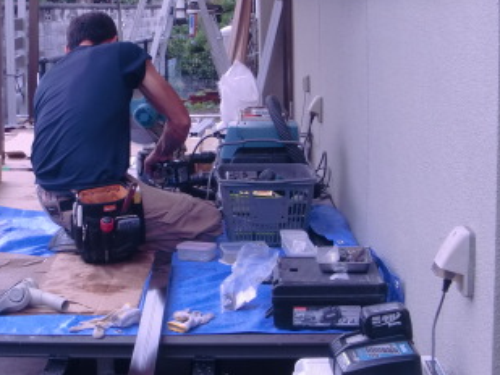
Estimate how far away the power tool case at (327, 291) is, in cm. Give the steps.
Edge pixels: (271, 292), (388, 292)
True span ≈ 33.4 cm
Span in the image = 388 - 271 = 117 px
Focal length ≈ 1140 px
Distance from the camera = focal length × true span / span in the image = 1140 × 33.4 / 117 = 325.4 cm
